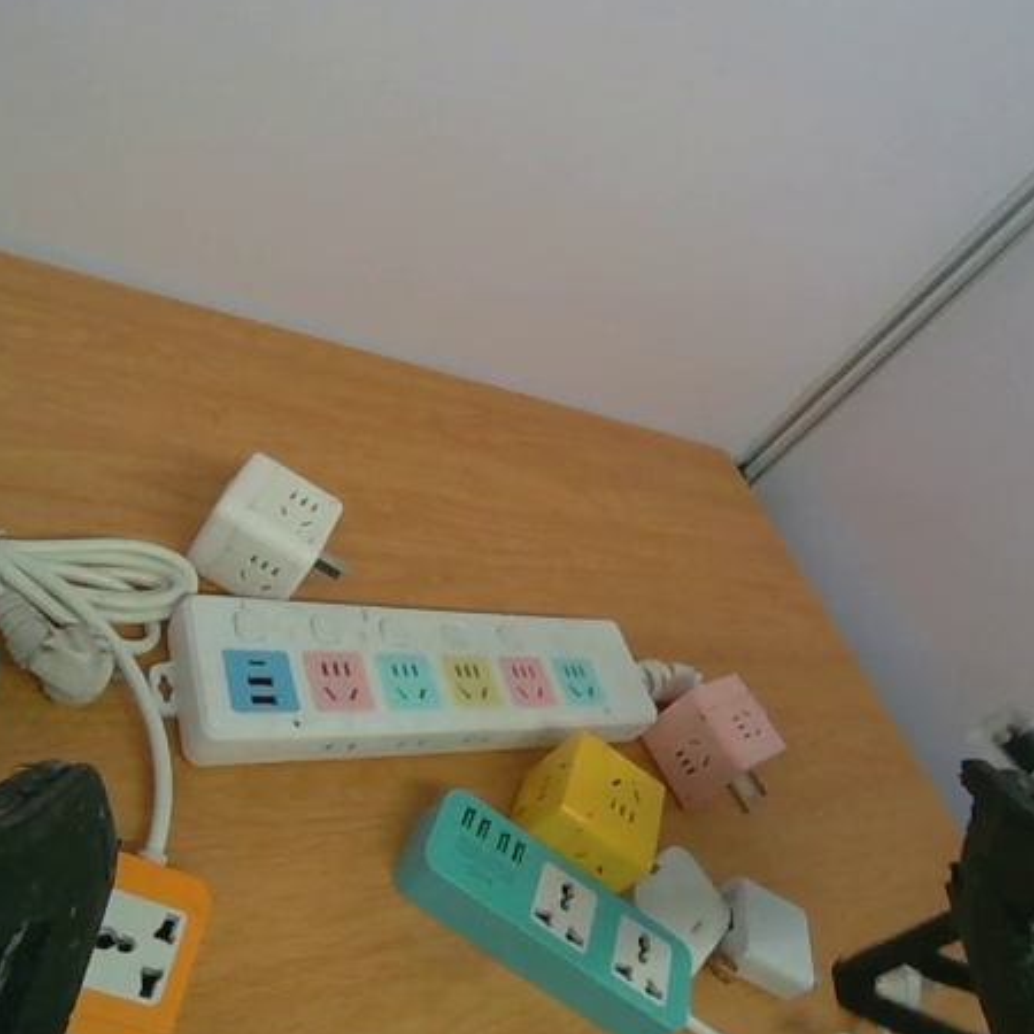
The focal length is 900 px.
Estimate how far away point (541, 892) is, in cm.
43.8
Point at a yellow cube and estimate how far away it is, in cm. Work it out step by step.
Pixel: (587, 800)
Edge pixels: (536, 766), (656, 850)
Apparent size = sqrt((656 - 536)^2 + (850 - 766)^2) = 146 px
Actual size: about 7.7 cm
Distance = focal length * actual size / apparent size = 900 * 7.7 / 146 = 47.5 cm
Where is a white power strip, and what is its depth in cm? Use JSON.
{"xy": [276, 681], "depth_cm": 43.1}
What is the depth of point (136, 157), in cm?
54.9
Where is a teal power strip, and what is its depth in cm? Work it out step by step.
Pixel: (469, 869)
Edge pixels: (414, 830), (688, 1015)
Apparent size = sqrt((688 - 414)^2 + (1015 - 830)^2) = 331 px
Actual size: about 16.5 cm
Distance = focal length * actual size / apparent size = 900 * 16.5 / 331 = 44.9 cm
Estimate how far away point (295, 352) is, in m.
0.665
